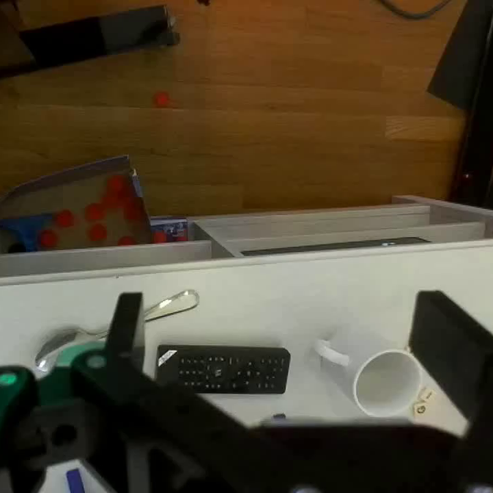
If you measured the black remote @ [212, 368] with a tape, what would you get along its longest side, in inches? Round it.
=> 6 inches
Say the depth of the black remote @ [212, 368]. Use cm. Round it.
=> 58 centimeters
